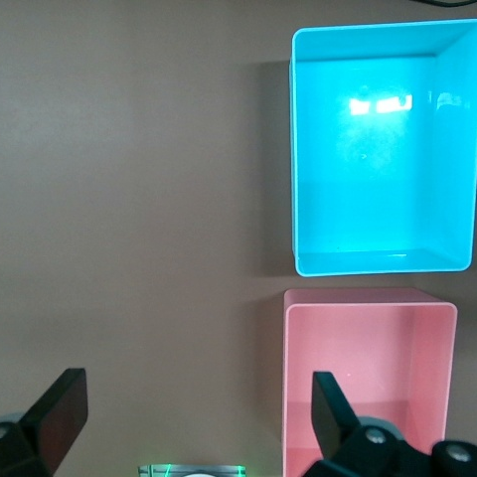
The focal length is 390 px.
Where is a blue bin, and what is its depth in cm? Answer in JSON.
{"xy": [385, 150], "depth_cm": 59.8}
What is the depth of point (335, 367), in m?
0.658
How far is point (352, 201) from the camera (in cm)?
61.3
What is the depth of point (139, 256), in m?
0.635
